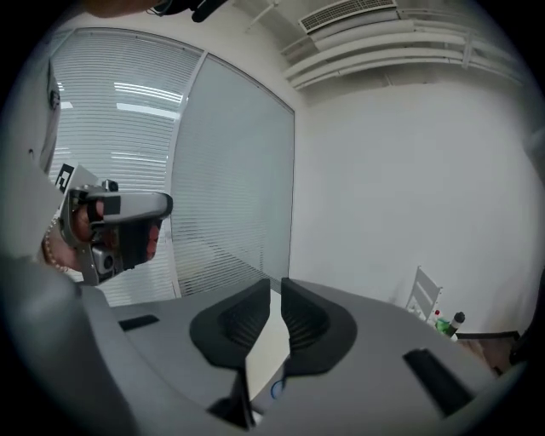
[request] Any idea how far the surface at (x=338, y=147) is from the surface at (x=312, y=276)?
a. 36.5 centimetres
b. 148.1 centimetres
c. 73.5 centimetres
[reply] b. 148.1 centimetres
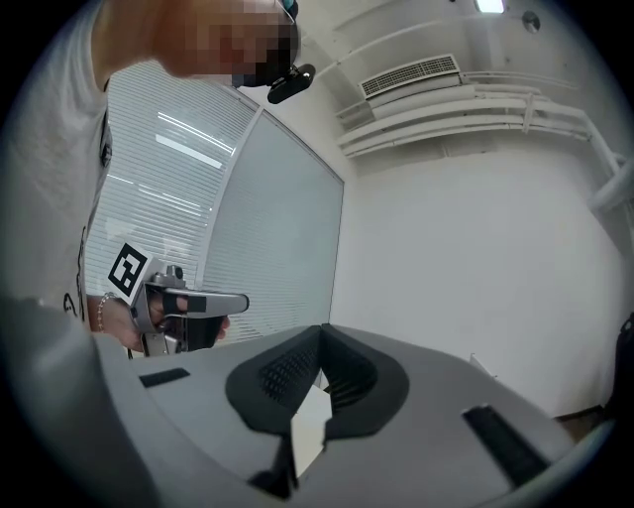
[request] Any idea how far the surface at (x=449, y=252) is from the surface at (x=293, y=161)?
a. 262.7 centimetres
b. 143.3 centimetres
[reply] b. 143.3 centimetres
